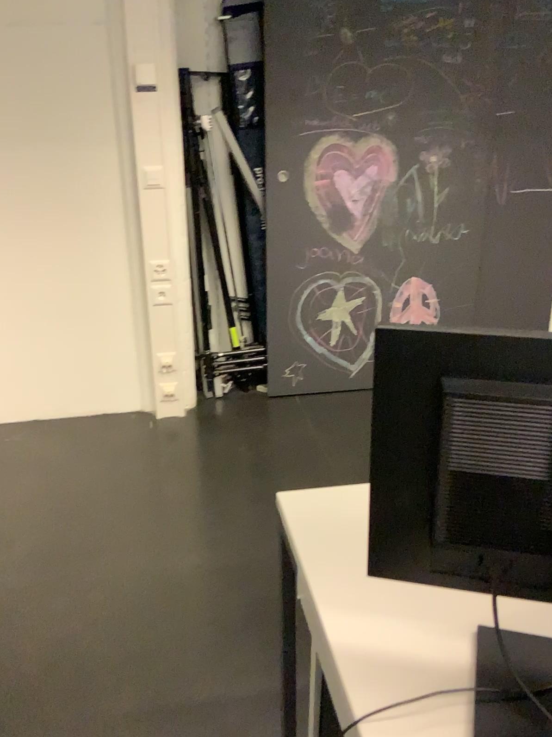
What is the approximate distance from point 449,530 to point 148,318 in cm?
247

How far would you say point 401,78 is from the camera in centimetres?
314

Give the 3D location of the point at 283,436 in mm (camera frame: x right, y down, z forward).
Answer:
(33, 296, 3218)

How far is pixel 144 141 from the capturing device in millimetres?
2976

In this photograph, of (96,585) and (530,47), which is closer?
(96,585)

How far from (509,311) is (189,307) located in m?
1.58

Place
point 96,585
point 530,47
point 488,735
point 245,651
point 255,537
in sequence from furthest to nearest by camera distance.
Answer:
point 530,47
point 255,537
point 96,585
point 245,651
point 488,735

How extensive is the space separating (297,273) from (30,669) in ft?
6.68

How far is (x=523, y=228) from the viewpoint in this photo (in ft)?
11.6

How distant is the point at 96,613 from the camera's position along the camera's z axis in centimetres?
219

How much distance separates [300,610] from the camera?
125 cm

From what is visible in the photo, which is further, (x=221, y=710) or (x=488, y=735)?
(x=221, y=710)

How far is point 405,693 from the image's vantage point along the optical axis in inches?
38.7

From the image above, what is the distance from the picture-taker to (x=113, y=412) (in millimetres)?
3449

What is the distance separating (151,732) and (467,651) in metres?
1.06

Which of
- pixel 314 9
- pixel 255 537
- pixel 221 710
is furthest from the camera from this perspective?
pixel 314 9

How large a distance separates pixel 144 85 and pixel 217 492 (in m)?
1.62

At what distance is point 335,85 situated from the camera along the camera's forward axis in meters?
3.11

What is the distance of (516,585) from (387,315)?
2.61m

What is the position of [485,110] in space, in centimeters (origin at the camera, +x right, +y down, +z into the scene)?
(92, -114, 326)

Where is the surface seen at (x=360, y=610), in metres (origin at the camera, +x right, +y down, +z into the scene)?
(0.13, 0.37, 1.13)

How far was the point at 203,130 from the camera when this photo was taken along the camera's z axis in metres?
3.37

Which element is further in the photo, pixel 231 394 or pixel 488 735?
pixel 231 394
